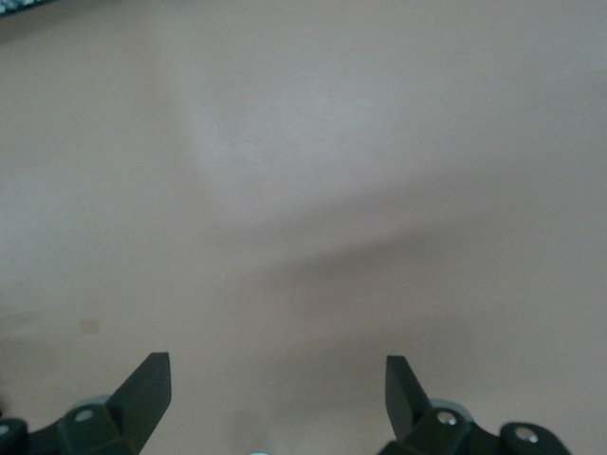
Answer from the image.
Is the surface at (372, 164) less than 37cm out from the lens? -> no
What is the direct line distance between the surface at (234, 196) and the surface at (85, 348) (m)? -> 0.355
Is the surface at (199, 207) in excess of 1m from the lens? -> no
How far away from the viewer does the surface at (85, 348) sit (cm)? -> 58.9
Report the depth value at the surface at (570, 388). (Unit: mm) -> 549
